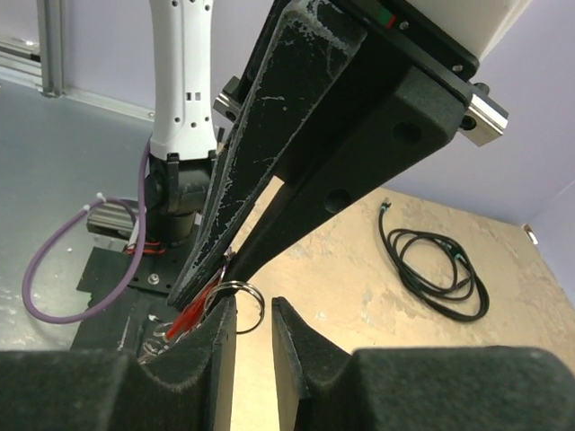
[request] Q: distance between the surface at [260, 177] and the surface at [515, 252]? A rough figure will do.
[reply] 33 inches.
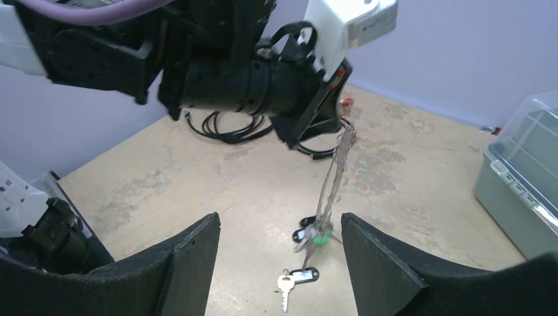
[request] Q: distance between the surface at [412, 188] and the surface at [526, 105]? A rough figure will do.
[reply] 9 inches.
